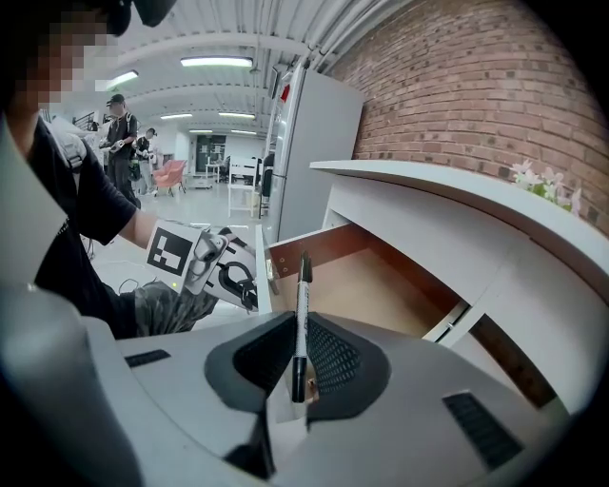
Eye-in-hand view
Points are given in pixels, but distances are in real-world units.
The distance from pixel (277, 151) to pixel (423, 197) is 1308 millimetres.
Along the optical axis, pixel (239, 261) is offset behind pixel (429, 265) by 82 millimetres.
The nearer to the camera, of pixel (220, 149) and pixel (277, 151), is pixel (277, 151).
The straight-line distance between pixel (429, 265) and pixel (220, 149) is 5983 millimetres.
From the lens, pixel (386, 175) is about 132 millimetres away.
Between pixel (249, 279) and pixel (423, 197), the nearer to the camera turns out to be pixel (423, 197).
